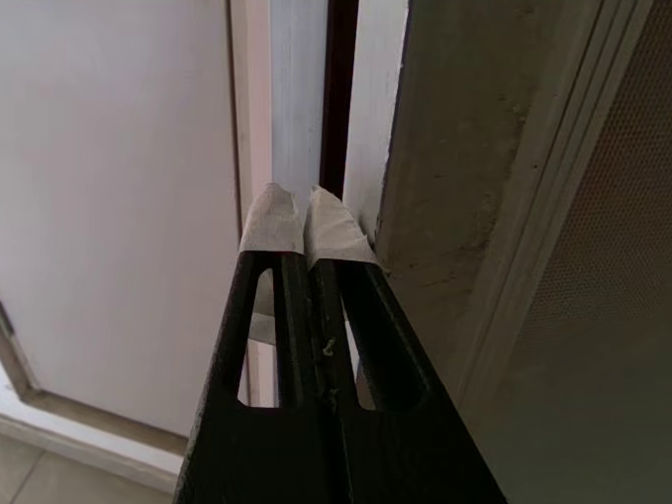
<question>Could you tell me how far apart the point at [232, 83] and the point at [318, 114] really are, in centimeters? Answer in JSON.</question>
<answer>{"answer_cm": 29.9}</answer>
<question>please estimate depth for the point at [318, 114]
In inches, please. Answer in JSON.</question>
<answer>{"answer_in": 17.1}</answer>
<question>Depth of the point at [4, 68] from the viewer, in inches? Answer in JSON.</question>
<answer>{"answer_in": 29.9}</answer>
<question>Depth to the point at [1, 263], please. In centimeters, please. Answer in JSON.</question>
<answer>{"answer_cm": 106.2}</answer>
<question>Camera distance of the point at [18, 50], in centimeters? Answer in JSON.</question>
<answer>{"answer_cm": 73.6}</answer>
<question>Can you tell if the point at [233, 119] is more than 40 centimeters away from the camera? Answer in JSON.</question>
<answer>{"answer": true}</answer>
